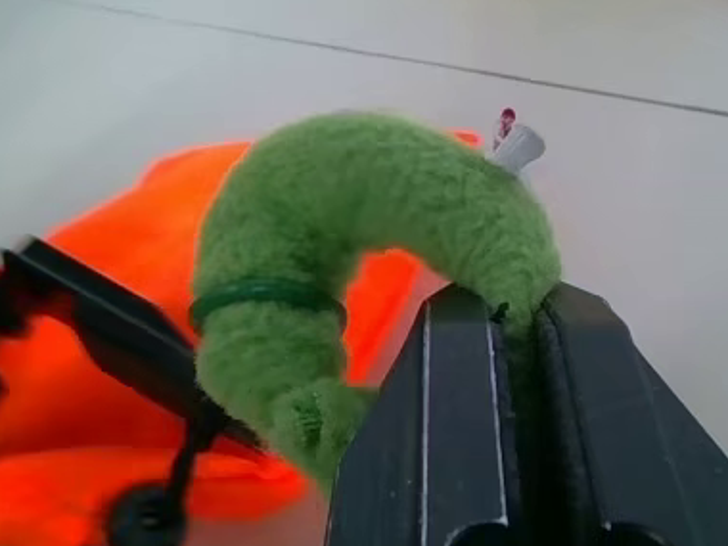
[request] Is the point at 368,435 nearer the camera than the point at 242,251 is? Write 1 for yes and 0 for no.
[reply] 1
[request] I want to know how far the point at 242,251 is from the point at 326,269. Tell me briefly.
[reply] ~0.012 meters
[request] The point at 12,317 and the point at 477,401: which one is nearer to the camera? Tell me briefly.
[reply] The point at 477,401, it seems.
[request] Work out how far the point at 437,453 is from the camera's viewpoint. Tell me briefly.
[reply] Its depth is about 0.063 meters.
[request] Depth estimate for the point at 326,269, please. Tell me briefly.
[reply] The point at 326,269 sits about 0.107 meters away.
[request] In three-dimensional space, how far apart are the point at 437,453 and the point at 368,435? Tell me briefly.
[reply] Approximately 0.008 meters.
[request] Would the point at 326,391 be more than 0.06 meters from the camera in this shot? Write 1 for yes and 0 for no.
[reply] 1
